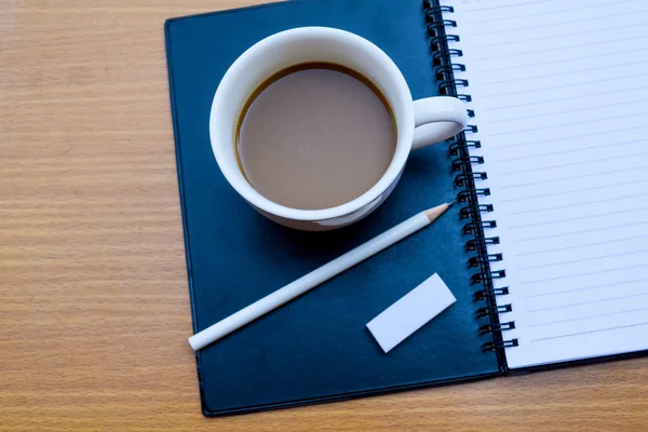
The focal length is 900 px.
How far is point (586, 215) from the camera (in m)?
0.482
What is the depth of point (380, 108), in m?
0.455
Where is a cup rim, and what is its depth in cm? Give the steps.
Position in the image: (400, 120)
Edges: (212, 148), (413, 105)
Apparent span = √((413 - 212)² + (148 - 105)²) = 206 px
Physical span ≈ 9.6 cm
Depth = focal length · physical span / apparent span = 900 · 9.6 / 206 = 41.9 cm
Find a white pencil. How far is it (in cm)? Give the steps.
Position in the image: (314, 279)
Edges: (191, 346), (450, 203)
Apparent span = √((450 - 191)² + (346 - 203)²) = 296 px
Physical span ≈ 15.7 cm
Depth = focal length · physical span / apparent span = 900 · 15.7 / 296 = 47.7 cm
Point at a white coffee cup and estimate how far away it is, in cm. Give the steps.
Position in the image: (341, 53)
Edges: (212, 109), (464, 122)
Apparent span = √((464 - 212)² + (122 - 109)²) = 252 px
Physical span ≈ 12.2 cm
Depth = focal length · physical span / apparent span = 900 · 12.2 / 252 = 43.6 cm
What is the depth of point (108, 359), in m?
0.486
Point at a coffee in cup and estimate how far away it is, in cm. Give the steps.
Position in the image: (315, 136)
Edges: (237, 156), (393, 118)
Apparent span = √((393 - 237)² + (156 - 118)²) = 161 px
Physical span ≈ 8.1 cm
Depth = focal length · physical span / apparent span = 900 · 8.1 / 161 = 45.3 cm
